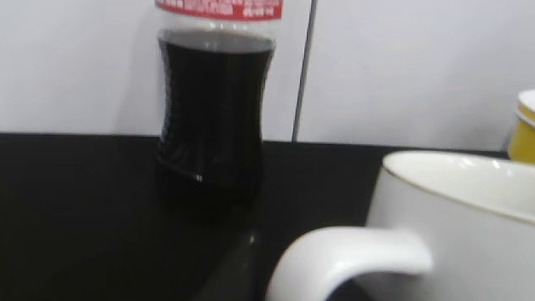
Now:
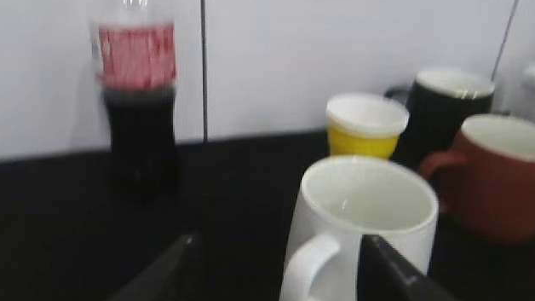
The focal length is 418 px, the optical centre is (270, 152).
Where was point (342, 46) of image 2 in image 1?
[440, 126]
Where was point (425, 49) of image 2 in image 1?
out of view
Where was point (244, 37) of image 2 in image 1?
[313, 94]
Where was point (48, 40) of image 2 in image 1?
[50, 59]
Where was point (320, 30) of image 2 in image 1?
[414, 100]
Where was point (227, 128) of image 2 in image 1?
hidden
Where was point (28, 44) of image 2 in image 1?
[22, 61]
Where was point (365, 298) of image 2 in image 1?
on the gripper
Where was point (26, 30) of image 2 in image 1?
[24, 40]
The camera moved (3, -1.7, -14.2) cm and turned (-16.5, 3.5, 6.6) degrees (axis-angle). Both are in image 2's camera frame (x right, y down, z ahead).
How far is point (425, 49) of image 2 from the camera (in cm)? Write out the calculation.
Same point in image 1: out of view, so can't triangulate
Depth ≈ 53.3 cm
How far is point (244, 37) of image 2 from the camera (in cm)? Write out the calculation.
Same point in image 1: (313, 94)
Lens distortion: small
With the camera's turn undone = (313, 94) rotated by (16.5, -3.5, -6.6) degrees = (275, -40)
Shift in y = -40 − 37 = -77 px
Pixels from centre = -40 − 152 = -192 px
Depth = (focal length × move down − pixels from centre × move ahead) / shift = (418 × (-1.7) − (-192) × (-14.2)) / (-77) = (-710.6 − 2726.4) / (-77) = -3437 / (-77) = 44.6 cm
